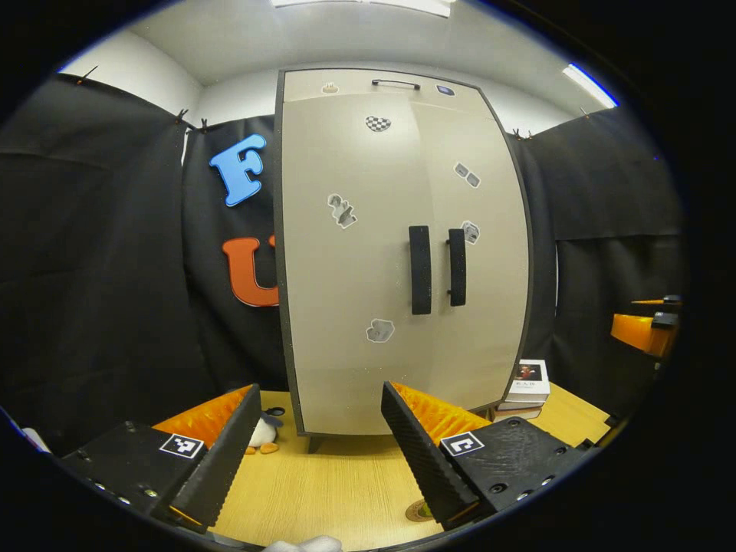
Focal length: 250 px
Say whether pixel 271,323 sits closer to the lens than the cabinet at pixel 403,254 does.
No
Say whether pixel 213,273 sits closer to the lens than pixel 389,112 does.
No
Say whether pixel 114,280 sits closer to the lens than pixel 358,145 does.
No
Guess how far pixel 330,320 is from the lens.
About 39.3 cm
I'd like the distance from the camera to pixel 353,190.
About 37.5 cm
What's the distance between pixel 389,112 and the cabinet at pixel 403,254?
About 31.0 cm
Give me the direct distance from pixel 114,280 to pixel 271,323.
About 64.7 cm
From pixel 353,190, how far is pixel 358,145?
About 9.9 cm
